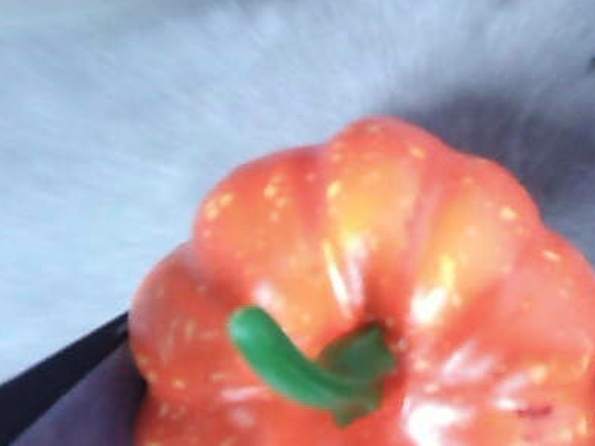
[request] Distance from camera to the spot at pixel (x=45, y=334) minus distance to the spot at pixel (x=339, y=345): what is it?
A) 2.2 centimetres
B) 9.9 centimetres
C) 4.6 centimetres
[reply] B) 9.9 centimetres
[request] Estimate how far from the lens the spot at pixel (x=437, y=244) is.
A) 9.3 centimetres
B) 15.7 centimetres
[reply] A) 9.3 centimetres
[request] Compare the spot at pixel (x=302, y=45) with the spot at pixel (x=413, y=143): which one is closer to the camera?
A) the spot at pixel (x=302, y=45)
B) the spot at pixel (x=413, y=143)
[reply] B) the spot at pixel (x=413, y=143)
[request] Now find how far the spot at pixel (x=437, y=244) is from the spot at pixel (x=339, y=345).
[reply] 1.9 centimetres
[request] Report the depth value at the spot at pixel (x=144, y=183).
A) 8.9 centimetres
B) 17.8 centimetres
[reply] B) 17.8 centimetres
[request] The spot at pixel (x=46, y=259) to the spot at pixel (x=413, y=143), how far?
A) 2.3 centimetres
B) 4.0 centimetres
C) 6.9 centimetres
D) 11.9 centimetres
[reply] D) 11.9 centimetres
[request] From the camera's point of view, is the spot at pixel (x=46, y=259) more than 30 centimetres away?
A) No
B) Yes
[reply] A) No
